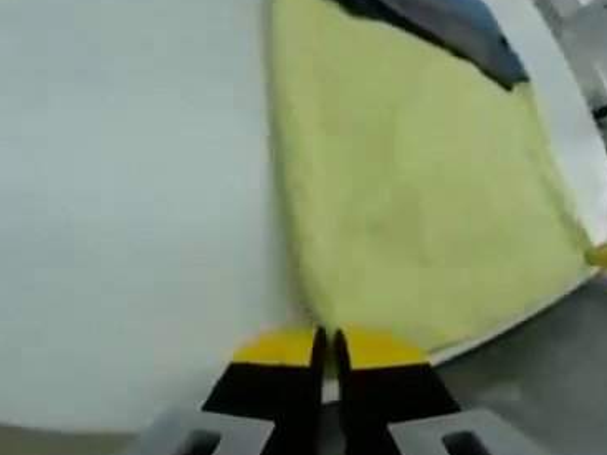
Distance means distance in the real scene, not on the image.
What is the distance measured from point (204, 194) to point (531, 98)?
40.4 centimetres

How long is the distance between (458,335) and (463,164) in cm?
11.8

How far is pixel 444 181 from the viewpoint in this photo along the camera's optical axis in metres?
0.21

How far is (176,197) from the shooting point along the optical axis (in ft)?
0.42

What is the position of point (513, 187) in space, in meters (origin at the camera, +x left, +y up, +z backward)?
(-0.176, 0.029, -0.256)

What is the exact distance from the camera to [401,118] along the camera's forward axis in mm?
202

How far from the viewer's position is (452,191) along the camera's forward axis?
208 millimetres

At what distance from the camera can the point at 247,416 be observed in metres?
0.07

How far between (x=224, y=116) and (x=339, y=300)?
9.3cm

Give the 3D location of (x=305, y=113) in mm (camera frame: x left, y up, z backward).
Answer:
(0, 55, -164)

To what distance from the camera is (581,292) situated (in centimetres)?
31.0

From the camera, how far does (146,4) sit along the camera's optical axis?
0.14 meters

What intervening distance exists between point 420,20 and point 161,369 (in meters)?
0.30

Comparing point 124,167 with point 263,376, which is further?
point 124,167

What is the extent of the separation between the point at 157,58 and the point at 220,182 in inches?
2.56

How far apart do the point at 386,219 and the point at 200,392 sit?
117 millimetres

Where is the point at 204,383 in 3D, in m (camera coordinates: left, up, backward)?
(0.036, -0.056, -0.114)

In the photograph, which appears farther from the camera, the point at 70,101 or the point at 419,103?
the point at 419,103

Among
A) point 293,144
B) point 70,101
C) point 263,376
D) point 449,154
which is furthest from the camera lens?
point 449,154

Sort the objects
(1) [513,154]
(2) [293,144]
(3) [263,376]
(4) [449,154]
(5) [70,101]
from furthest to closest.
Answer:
(1) [513,154], (4) [449,154], (2) [293,144], (5) [70,101], (3) [263,376]

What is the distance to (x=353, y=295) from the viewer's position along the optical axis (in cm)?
14.7

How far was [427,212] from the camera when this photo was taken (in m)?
0.19

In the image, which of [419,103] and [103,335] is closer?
[103,335]
